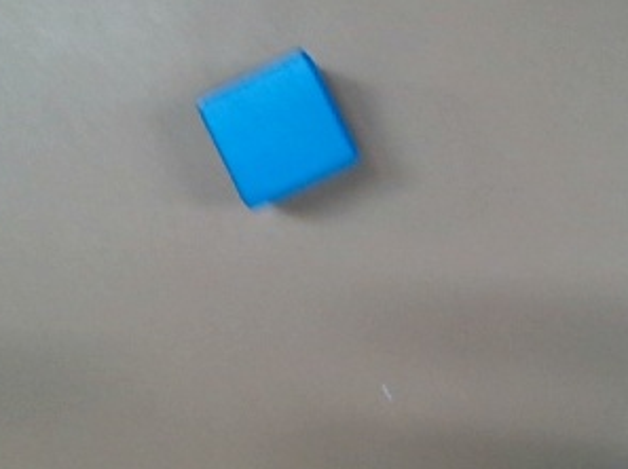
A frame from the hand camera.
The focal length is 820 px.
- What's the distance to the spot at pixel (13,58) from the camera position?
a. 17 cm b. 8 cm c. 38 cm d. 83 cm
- c. 38 cm
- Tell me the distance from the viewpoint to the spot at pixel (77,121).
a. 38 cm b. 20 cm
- a. 38 cm
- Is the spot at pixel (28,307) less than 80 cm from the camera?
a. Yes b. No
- a. Yes
